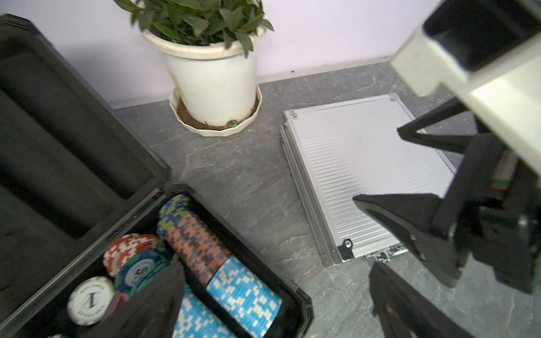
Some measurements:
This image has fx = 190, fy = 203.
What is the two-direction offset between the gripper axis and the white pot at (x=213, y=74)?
left: 0.08 metres / up: 0.08 metres
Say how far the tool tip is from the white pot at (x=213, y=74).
around 0.24 metres
